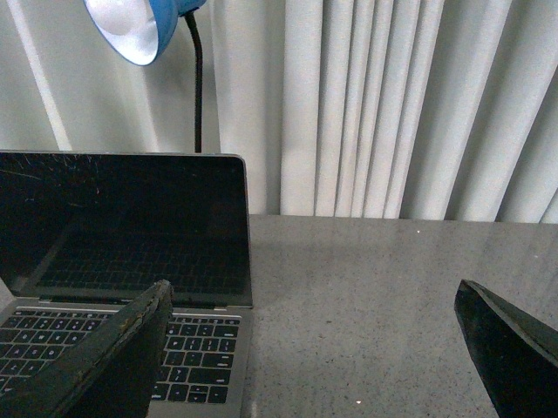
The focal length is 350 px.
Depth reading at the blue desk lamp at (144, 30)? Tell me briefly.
The range from the camera to the blue desk lamp at (144, 30) is 36.5 cm.

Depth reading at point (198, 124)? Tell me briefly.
The range from the camera to point (198, 124) is 48.4 cm.

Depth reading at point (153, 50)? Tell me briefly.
The range from the camera to point (153, 50) is 37.0 cm.

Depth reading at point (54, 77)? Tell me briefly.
The range from the camera to point (54, 77) is 51.2 cm.

